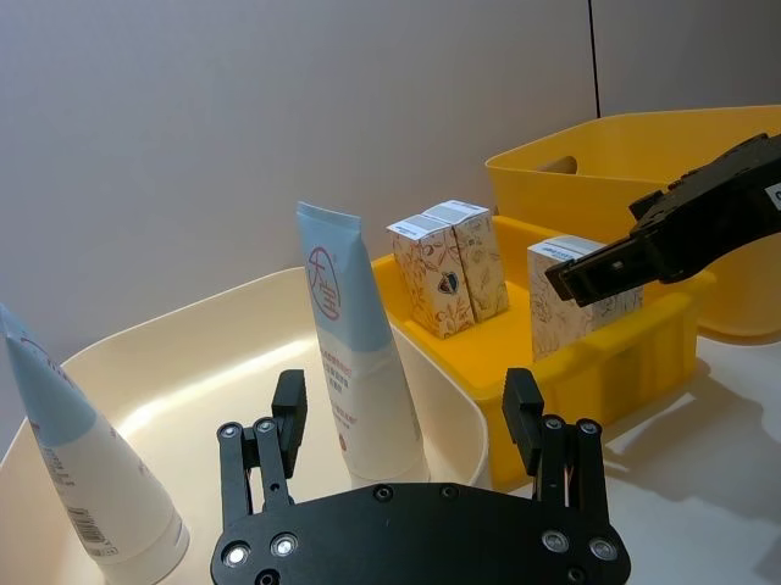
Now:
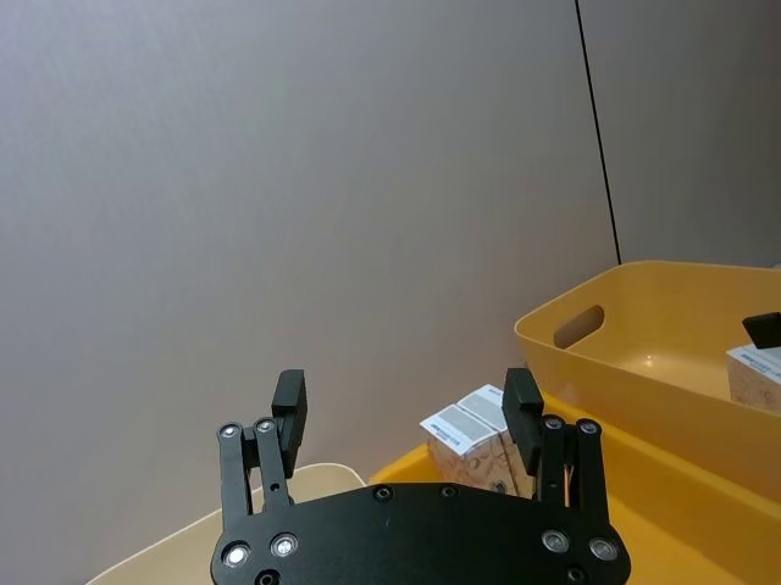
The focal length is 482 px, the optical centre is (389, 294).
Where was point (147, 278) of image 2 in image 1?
[137, 70]
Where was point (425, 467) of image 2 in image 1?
[390, 270]
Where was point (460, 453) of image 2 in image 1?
[416, 239]
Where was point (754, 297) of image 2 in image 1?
[715, 137]
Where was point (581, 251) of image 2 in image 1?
[559, 99]
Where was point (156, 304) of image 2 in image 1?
[147, 96]
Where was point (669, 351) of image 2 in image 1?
hidden
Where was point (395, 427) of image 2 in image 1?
[369, 247]
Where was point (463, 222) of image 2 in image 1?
[440, 52]
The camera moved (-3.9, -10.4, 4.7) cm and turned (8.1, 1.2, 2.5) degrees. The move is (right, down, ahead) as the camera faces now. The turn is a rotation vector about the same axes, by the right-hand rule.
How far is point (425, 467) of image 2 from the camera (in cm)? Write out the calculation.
In image 1: (390, 270)
Lens distortion: small
Without the rotation = (390, 270) rotated by (-8.1, -1.2, -2.5) degrees = (380, 338)
Parallax in y = 338 − 467 = -129 px
Pixels from centre = 338 − 294 = 44 px
Depth = (focal length × move down − pixels from centre × move ahead) / parallax = (482 × (-10.4) − 44 × 4.7) / (-129) = (-5012.8 − 206.8) / (-129) = -5219.6 / (-129) = 40.5 cm
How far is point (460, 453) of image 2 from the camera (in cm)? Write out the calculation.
In image 1: (416, 239)
Lens distortion: small
Without the rotation = (416, 239) rotated by (-8.1, -1.2, -2.5) degrees = (405, 306)
Parallax in y = 306 − 453 = -147 px
Pixels from centre = 306 − 294 = 12 px
Depth = (focal length × move down − pixels from centre × move ahead) / parallax = (482 × (-10.4) − 12 × 4.7) / (-147) = (-5012.8 − 56.4) / (-147) = -5069.2 / (-147) = 34.5 cm
